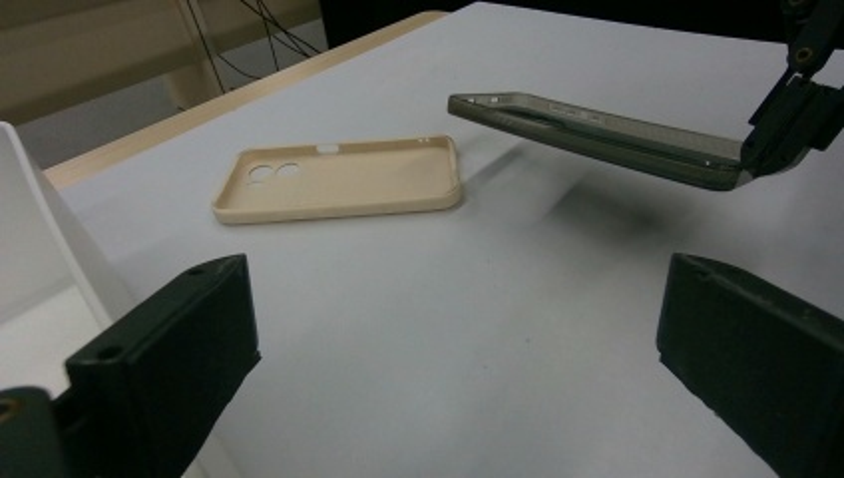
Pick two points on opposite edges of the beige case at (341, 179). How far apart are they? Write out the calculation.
Real size ≈ 16.7 cm
Edges: (224, 188), (456, 171)
Size in pixels = √((456 - 224)² + (188 - 171)²) = 233 px
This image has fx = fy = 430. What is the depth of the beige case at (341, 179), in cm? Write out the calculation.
Distance = focal length × real size / size in pixels = 430 × 16.7 / 233 = 30.8 cm
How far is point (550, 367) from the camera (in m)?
0.20
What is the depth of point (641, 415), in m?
0.18
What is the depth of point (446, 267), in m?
0.25
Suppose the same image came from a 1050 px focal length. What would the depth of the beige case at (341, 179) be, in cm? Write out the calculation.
Distance = focal length × real size / size in pixels = 1050 × 16.7 / 233 = 75.3 cm
